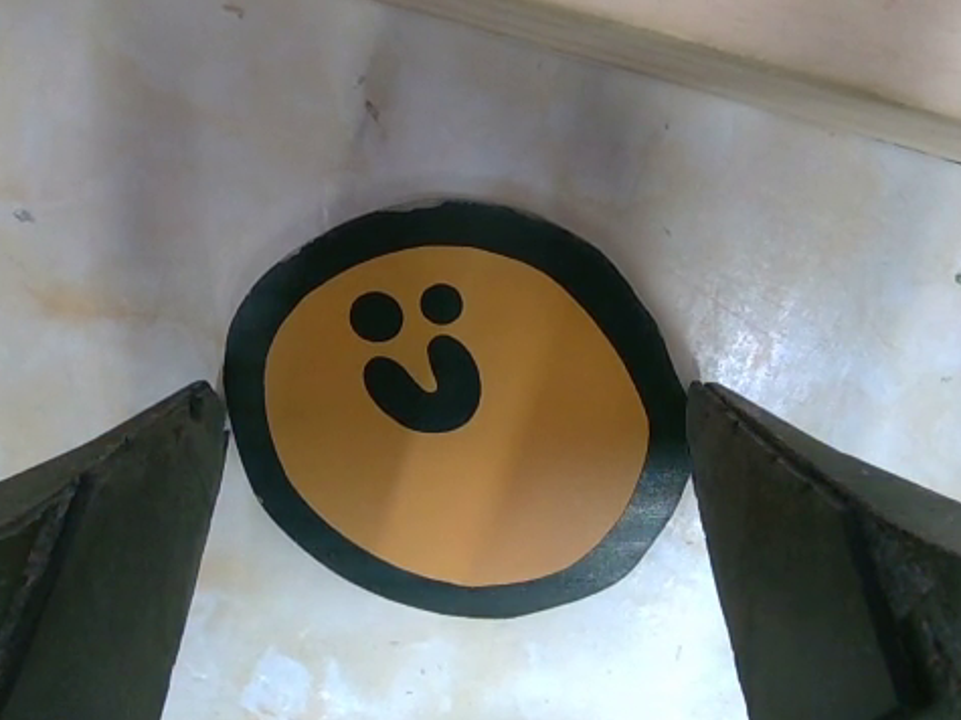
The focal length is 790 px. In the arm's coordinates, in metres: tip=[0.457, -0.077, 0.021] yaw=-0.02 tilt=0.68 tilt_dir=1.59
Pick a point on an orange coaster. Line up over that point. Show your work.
Orange coaster: pixel (456, 405)
Going straight down, the gripper lands at: (454, 405)
Error right in the image ≈ 0.001 m
Error up in the image ≈ 0.000 m
Image right, in the arm's axes = (cos(yaw), sin(yaw)) = (cos(-0.02), sin(-0.02)) = (1.000, -0.020)
Image up, in the arm's axes = (-sin(yaw), cos(yaw)) = (0.020, 1.000)
Move = error right * image right + error up * image up = 0.001 * (1.000, -0.020) + 0.000 * (0.020, 1.000) = (0.001, 0.000) m
Goal = tip + move = (0.457, -0.077) + (0.001, 0.000) = (0.458, -0.077) m
Length of the move = sqrt(0.001^2 + 0.000^2) = 0.001 m
Lined up before the move (within 0.02 m)? 0.001 < 0.02, so yes
